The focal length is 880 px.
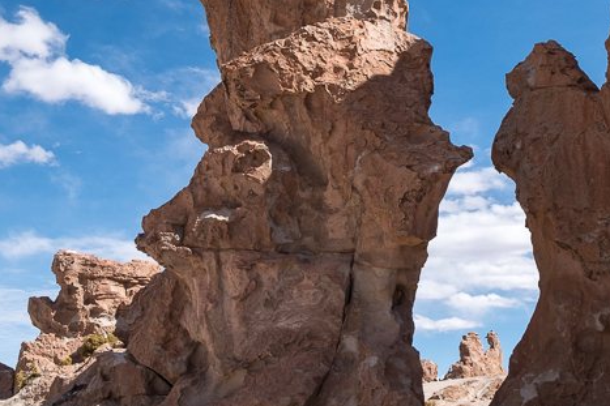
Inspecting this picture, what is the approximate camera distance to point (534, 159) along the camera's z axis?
15.6 m

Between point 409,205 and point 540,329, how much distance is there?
3475mm

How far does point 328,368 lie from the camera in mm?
13683

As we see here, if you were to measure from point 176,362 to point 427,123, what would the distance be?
245 inches

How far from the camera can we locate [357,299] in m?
14.2

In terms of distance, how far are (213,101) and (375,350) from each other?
534 cm

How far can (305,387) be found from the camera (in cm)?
1338

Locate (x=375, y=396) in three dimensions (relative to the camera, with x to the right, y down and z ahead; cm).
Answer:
(105, 286, 1322)

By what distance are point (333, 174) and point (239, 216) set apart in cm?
170

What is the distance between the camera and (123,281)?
102 feet

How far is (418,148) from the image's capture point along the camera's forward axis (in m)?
14.0

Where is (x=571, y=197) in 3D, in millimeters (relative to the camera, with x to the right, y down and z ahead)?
(4637, -100, 15234)

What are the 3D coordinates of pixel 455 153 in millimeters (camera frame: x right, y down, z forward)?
(2420, -807, 14075)

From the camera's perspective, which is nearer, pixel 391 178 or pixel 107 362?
pixel 391 178

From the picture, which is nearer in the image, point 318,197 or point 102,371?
point 318,197

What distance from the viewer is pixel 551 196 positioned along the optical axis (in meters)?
15.3

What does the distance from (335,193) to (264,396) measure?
3.44 meters

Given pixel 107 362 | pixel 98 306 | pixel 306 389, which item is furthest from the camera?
pixel 98 306

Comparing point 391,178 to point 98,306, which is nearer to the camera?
point 391,178

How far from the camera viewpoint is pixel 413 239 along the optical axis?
46.0 ft

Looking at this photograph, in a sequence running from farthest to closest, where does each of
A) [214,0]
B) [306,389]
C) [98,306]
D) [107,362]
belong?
[98,306] → [107,362] → [214,0] → [306,389]

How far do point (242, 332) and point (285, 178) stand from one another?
8.57ft

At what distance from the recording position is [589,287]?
14.9 metres
